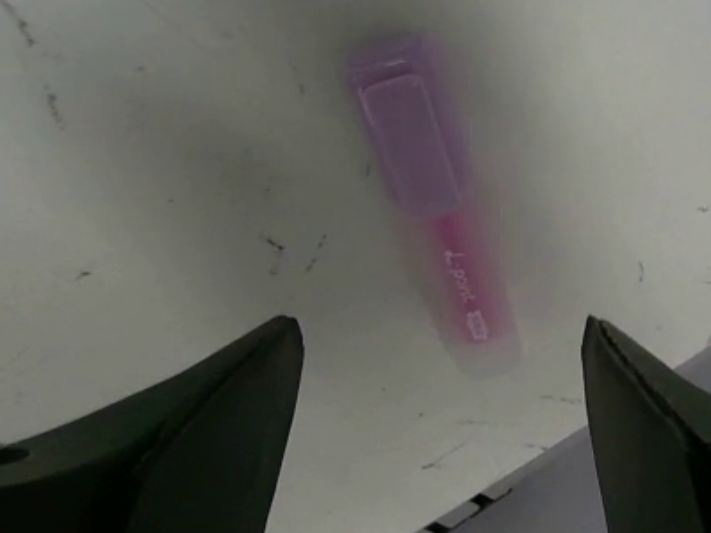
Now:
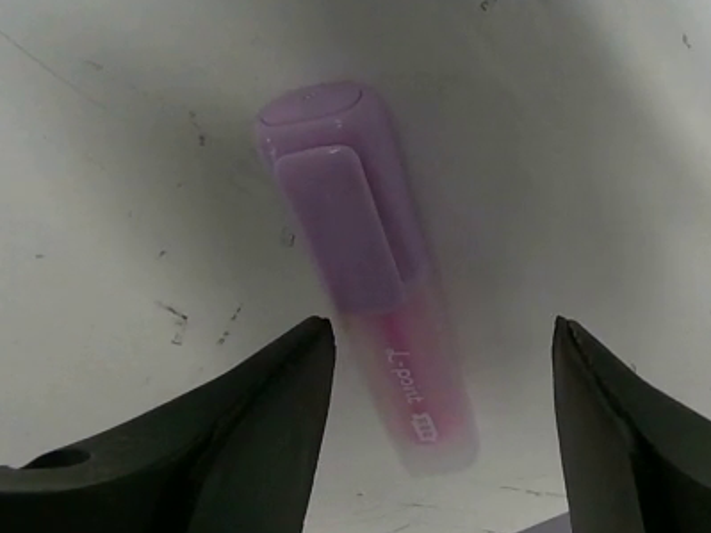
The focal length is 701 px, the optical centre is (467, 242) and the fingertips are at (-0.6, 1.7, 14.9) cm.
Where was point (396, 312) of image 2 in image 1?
[454, 215]
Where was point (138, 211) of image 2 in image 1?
[251, 154]
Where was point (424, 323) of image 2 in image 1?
[475, 227]
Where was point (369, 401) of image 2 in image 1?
[424, 310]
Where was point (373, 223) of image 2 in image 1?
[436, 136]
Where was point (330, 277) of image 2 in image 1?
[401, 186]
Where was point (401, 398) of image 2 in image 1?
[457, 297]
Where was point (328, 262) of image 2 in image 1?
[401, 173]
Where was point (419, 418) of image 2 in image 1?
[473, 316]
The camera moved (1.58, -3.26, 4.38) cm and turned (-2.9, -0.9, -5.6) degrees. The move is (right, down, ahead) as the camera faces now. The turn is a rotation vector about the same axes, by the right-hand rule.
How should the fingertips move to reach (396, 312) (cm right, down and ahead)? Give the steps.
Same point in image 1: (454, 215)
Lens distortion: small
Without the rotation = (454, 215) rotated by (2.9, 0.9, 5.6) degrees = (469, 179)
Shift in y = 179 − 312 = -133 px
Pixels from centre = 179 − 242 = -63 px
Depth = (focal length × move down − pixels from centre × move ahead) / shift = (701 × (-3.26) − (-63) × 4.38) / (-133) = (-2285.26 − (-275.94)) / (-133) = -2009.32 / (-133) = 15.1 cm
Right of the camera = (x − centre x) × depth / focal length = (396 − 467) × 15.1 / 701 = -1.5 cm
Down from the camera = (y − centre y) × depth / focal length = (312 − 242) × 15.1 / 701 = 1.5 cm
From the fingertips = (right, down, depth) − fingertips = (-1.5, 1.5, 15.1) − (-0.6, 1.7, 14.9) = (-0.9, -0.2, 0.2) cm
Between the fingers? yes
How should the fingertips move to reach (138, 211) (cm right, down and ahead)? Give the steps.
Same point in image 1: (251, 154)
Lens distortion: small
Without the rotation = (251, 154) rotated by (2.9, 0.9, 5.6) degrees = (273, 98)
Shift in x = 273 − 138 = 135 px
Pixels from centre = 273 − 467 = -194 px
Depth = (focal length × move right − pixels from centre × move ahead) / shift = (701 × 1.58 − (-194) × 4.38) / 135 = (1107.58 − (-849.72)) / 135 = 1957.3 / 135 = 14.5 cm
Right of the camera = (x − centre x) × depth / focal length = (138 − 467) × 14.5 / 701 = -6.8 cm
Down from the camera = (y − centre y) × depth / focal length = (211 − 242) × 14.5 / 701 = -0.6 cm
From the fingertips = (right, down, depth) − fingertips = (-6.8, -0.6, 14.5) − (-0.6, 1.7, 14.9) = (-6.2, -2.3, -0.4) cm
Between the fingers? no
